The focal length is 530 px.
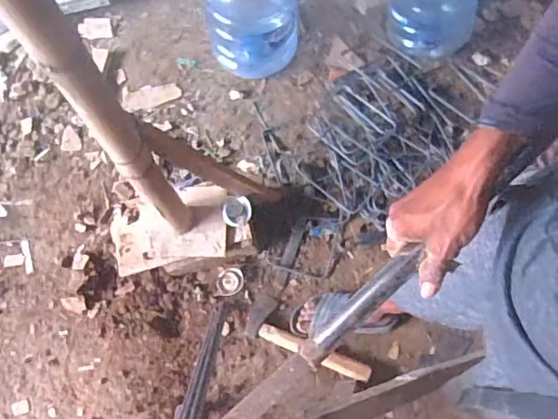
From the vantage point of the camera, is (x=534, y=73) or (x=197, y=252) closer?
(x=534, y=73)

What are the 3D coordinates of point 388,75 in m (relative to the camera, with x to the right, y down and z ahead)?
(0.386, -0.475, 1.867)

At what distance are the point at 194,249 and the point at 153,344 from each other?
10.86 inches

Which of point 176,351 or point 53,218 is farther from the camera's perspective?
point 53,218

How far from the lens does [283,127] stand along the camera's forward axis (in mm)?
1741

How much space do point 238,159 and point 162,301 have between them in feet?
1.69

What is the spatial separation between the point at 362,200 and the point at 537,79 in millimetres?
1186

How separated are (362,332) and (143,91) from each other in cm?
106.5

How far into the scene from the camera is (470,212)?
1.488ft

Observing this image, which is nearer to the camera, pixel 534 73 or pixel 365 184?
pixel 534 73

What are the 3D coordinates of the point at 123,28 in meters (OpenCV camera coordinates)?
(-0.573, -0.665, 1.943)

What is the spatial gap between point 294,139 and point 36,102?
92.1 centimetres

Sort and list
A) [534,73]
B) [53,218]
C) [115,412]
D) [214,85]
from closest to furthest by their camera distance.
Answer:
1. [534,73]
2. [115,412]
3. [53,218]
4. [214,85]

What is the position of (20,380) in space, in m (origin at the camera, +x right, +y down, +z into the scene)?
(-0.699, 0.462, 1.429)

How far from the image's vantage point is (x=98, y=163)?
1.70 metres

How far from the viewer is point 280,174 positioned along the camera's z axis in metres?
1.68

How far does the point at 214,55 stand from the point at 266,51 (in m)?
0.21

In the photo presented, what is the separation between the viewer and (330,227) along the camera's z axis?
63.22 inches

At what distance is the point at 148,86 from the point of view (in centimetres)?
179.4

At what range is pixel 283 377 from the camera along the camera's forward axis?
1379 mm

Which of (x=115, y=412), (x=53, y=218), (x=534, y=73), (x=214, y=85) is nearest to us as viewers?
(x=534, y=73)

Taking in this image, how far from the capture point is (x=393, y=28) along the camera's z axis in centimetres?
184.0

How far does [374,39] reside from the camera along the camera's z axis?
73.92 inches
